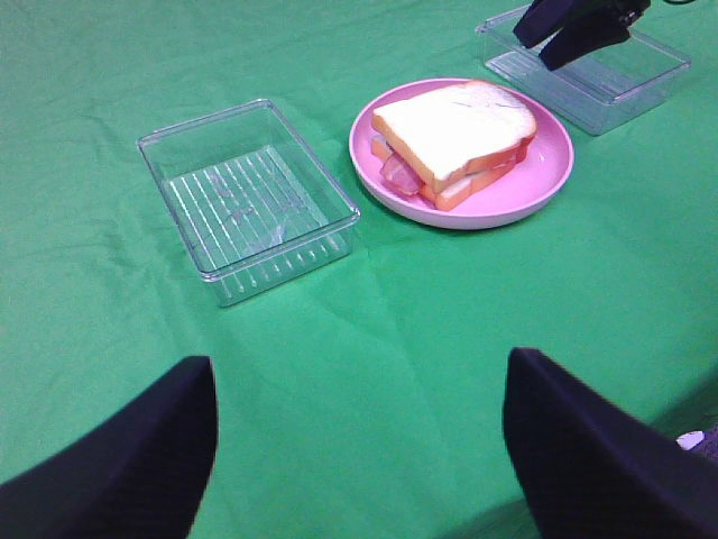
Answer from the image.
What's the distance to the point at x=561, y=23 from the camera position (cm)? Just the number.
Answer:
43.2
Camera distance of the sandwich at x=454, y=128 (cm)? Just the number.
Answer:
51.9
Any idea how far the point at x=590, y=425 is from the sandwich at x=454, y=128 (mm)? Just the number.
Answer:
458
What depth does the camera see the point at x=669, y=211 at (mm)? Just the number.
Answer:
508
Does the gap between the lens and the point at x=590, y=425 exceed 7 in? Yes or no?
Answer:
No
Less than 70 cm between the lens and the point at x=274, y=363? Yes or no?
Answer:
Yes
